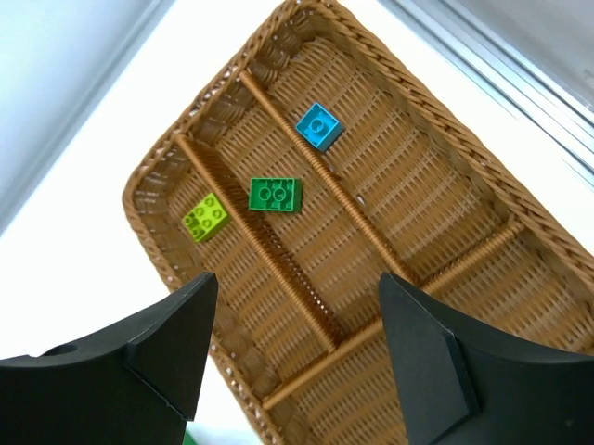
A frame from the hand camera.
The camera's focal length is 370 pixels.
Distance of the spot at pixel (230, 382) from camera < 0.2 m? no
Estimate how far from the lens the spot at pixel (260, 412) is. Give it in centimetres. 32.2 cm
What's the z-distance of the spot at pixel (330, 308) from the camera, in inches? 14.0 in
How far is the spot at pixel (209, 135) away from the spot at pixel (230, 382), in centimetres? 24.9 cm
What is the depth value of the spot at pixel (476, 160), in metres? 0.264 m
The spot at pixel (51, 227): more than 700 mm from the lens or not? no
